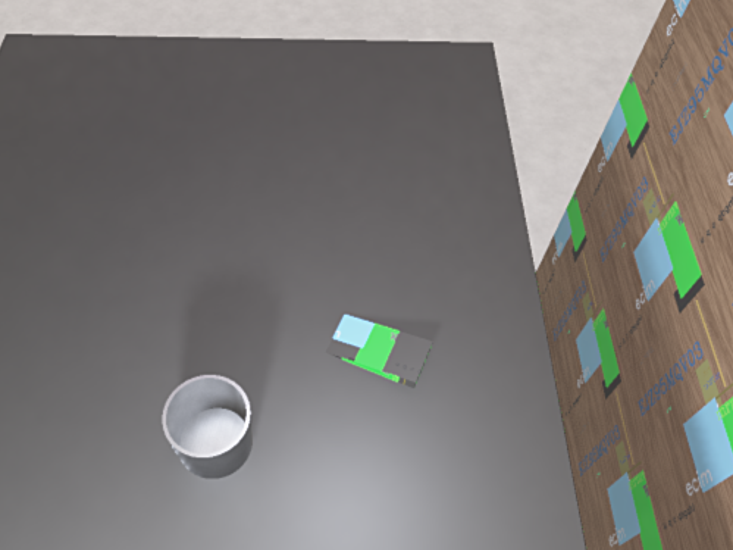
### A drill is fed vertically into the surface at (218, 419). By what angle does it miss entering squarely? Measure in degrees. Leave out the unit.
0

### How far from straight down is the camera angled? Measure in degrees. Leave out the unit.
34

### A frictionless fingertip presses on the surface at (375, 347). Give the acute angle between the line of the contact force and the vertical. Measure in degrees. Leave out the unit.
8

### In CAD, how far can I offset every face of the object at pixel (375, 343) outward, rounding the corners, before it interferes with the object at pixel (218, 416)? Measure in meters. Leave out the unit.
0.14

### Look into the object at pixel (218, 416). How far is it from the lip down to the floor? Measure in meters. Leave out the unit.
0.08

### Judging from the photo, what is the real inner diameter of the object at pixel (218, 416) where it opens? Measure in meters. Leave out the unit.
0.09

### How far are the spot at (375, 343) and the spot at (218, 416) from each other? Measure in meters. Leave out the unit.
0.22

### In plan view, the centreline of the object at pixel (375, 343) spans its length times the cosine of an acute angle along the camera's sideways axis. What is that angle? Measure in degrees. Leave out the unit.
22

